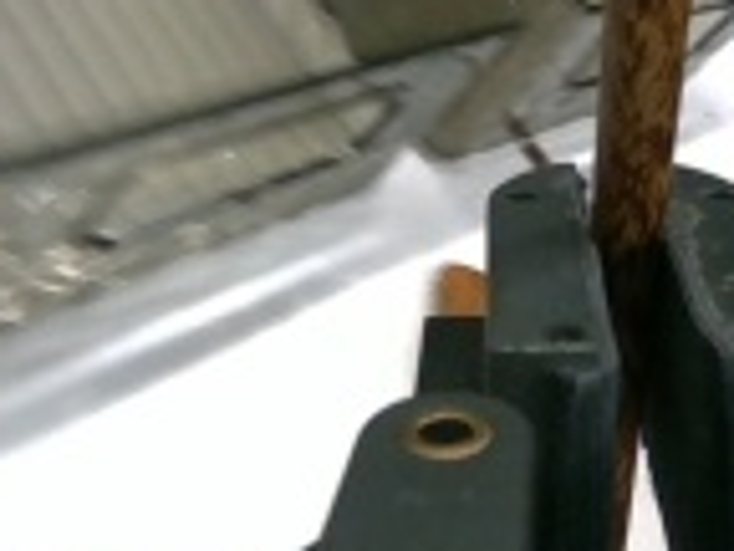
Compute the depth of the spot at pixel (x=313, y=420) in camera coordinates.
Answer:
0.28 m
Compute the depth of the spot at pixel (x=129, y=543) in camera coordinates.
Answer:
0.24 m
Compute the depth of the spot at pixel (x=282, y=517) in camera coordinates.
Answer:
0.26 m
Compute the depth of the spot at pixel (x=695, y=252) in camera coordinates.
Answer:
0.09 m
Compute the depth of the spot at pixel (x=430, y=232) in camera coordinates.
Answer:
0.33 m
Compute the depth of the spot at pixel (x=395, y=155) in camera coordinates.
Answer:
0.31 m
